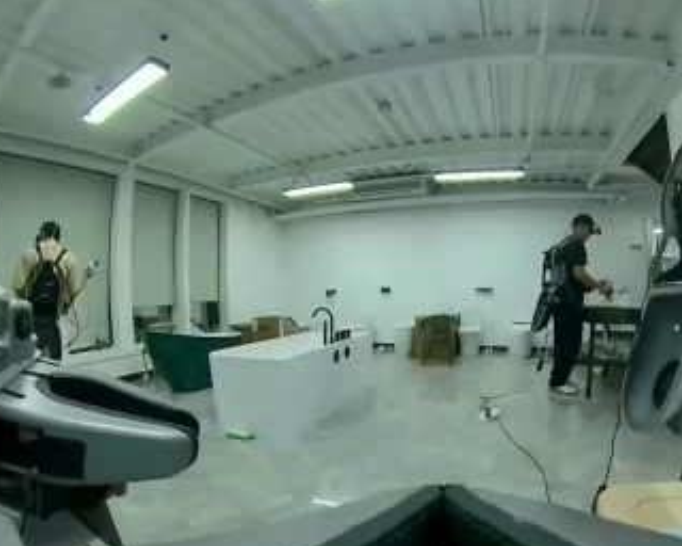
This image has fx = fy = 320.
Input: I want to know how far point [190, 231] is from the camera. I need it in m.
Output: It's roughly 5.16 m from the lens.
Input: I want to know how far point [463, 344] is from the camera. I need it in m.
Output: It's roughly 4.42 m from the lens.
Input: I want to know how far point [203, 107] is from the camera. I need it in m.
Output: It's roughly 3.33 m from the lens.
Input: I want to know how far point [363, 408] is from the camera. I need it in m.
Output: It's roughly 2.56 m from the lens.
Input: I want to know how far point [190, 225] is from the camera. I need it in m.
Output: It's roughly 5.16 m from the lens.
